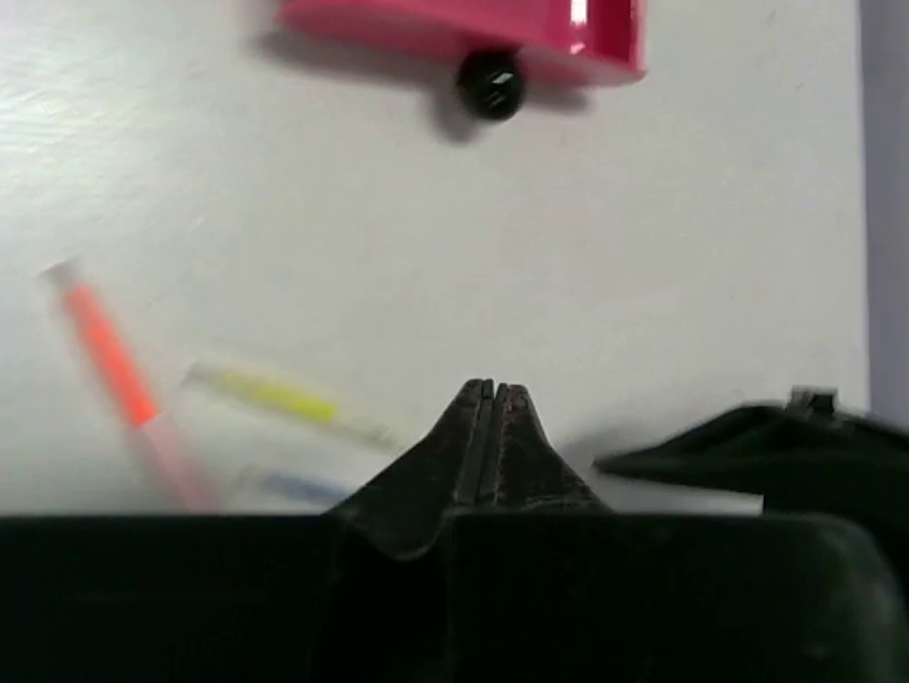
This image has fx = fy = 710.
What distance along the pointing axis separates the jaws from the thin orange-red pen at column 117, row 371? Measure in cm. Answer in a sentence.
In the gripper's forward direction, the gap from the tips to the thin orange-red pen at column 117, row 371 measures 4.3 cm.
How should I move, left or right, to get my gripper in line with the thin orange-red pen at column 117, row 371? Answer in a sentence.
Relative to the end effector, the thin orange-red pen at column 117, row 371 falls on the left.
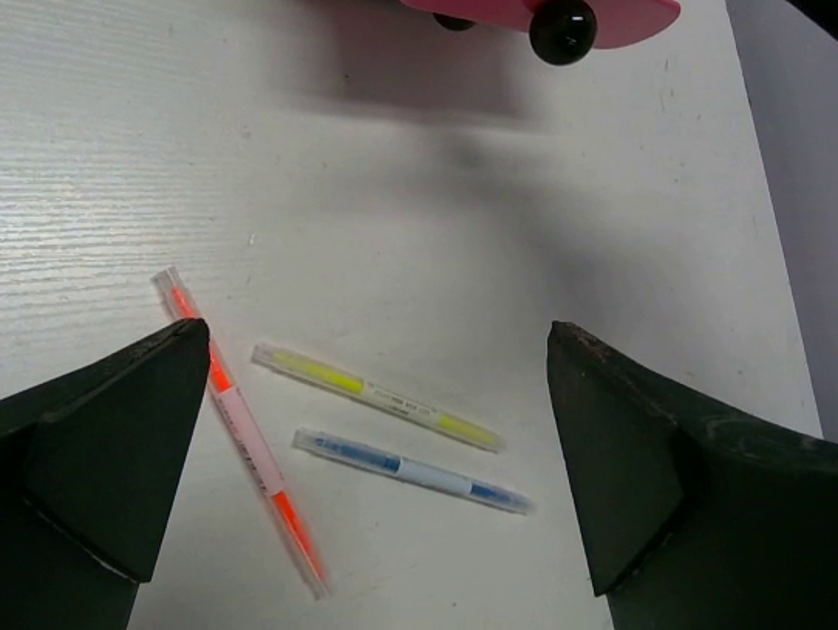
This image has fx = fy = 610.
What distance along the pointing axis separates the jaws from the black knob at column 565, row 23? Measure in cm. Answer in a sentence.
In the gripper's forward direction, the gap from the tips to the black knob at column 565, row 23 measures 17.4 cm.
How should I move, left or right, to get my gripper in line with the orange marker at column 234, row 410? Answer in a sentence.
Relative to the end effector, the orange marker at column 234, row 410 falls on the left.
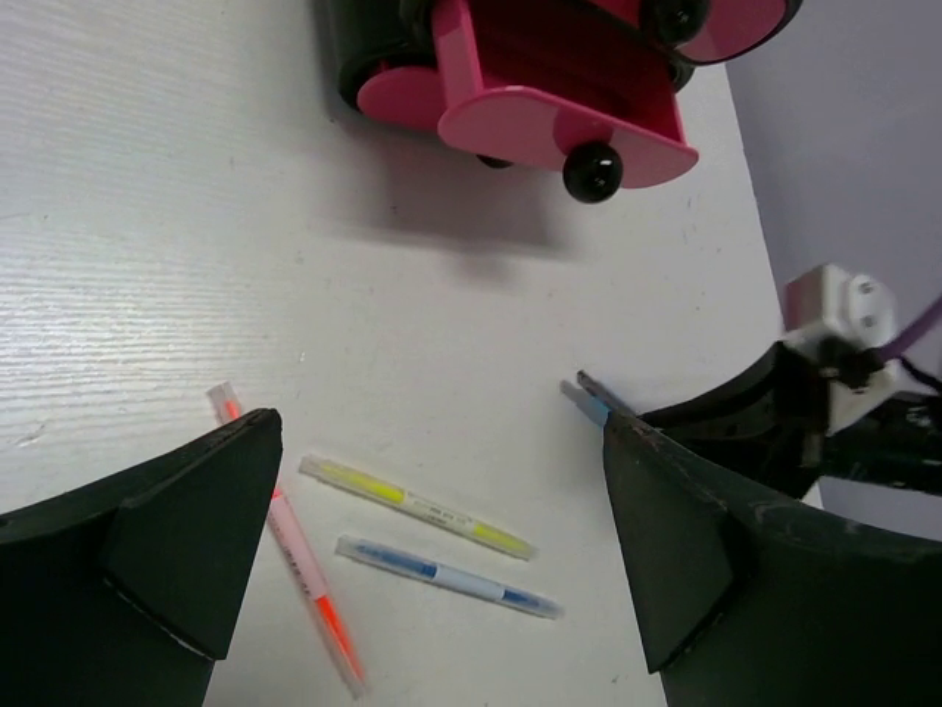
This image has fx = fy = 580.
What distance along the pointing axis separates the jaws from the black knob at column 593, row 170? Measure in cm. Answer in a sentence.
In the gripper's forward direction, the gap from the tips to the black knob at column 593, row 170 measures 17.2 cm.
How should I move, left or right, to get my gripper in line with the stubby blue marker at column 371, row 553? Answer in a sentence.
Relative to the end effector, the stubby blue marker at column 371, row 553 falls on the left.
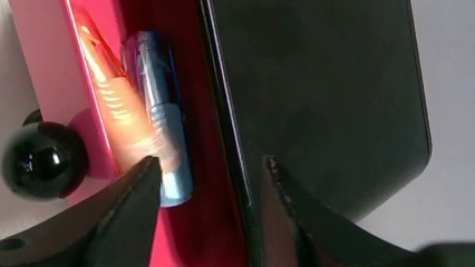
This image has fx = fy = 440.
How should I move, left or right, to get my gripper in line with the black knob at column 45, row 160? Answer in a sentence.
Relative to the end effector, the black knob at column 45, row 160 falls on the left.
